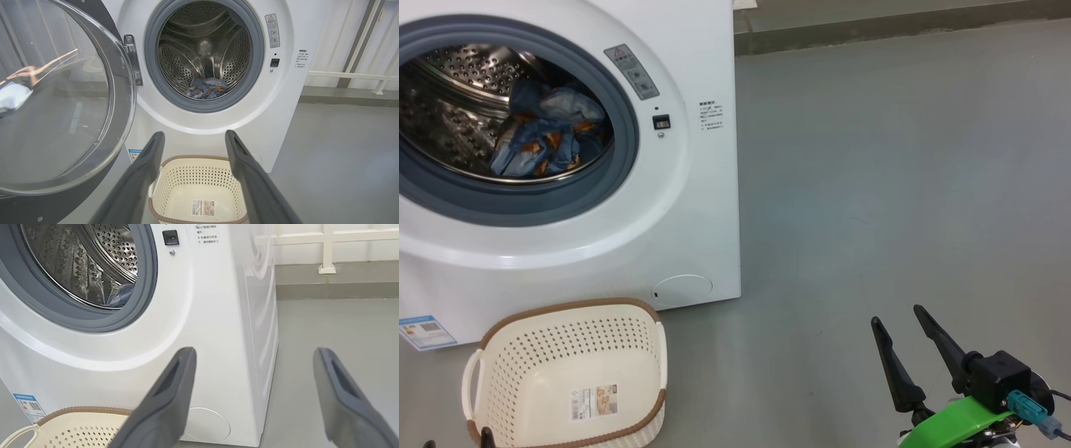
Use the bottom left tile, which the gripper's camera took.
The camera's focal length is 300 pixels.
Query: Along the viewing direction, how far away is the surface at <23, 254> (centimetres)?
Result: 57.8cm
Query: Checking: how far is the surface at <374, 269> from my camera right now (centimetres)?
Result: 110.8cm
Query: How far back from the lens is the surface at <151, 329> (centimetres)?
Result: 53.2cm
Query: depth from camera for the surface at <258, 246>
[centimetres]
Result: 55.3cm
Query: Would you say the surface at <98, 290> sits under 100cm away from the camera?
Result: yes
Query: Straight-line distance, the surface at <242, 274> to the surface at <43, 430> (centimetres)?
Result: 49.7cm
